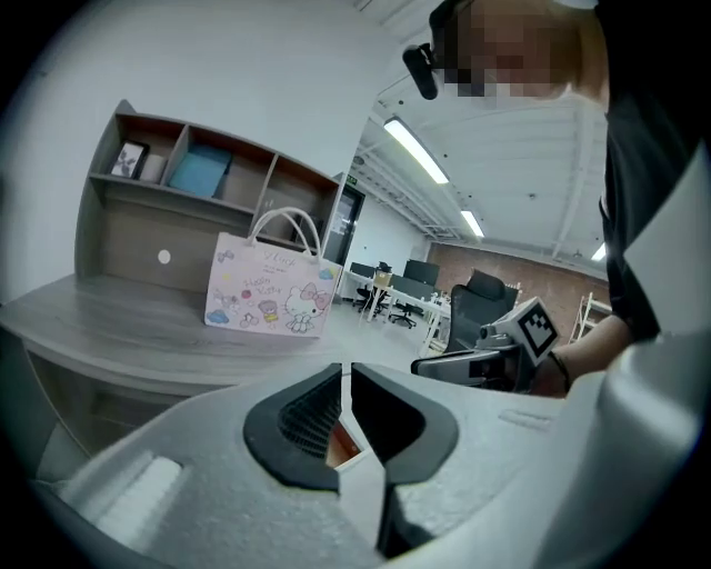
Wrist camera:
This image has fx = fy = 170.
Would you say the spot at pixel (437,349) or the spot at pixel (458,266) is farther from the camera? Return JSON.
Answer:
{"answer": "spot at pixel (458,266)"}
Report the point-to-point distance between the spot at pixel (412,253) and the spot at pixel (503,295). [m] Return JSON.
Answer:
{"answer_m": 4.06}
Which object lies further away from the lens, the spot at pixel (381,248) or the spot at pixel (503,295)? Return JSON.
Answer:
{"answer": "spot at pixel (381,248)"}
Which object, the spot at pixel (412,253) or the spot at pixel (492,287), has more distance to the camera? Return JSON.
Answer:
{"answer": "spot at pixel (412,253)"}
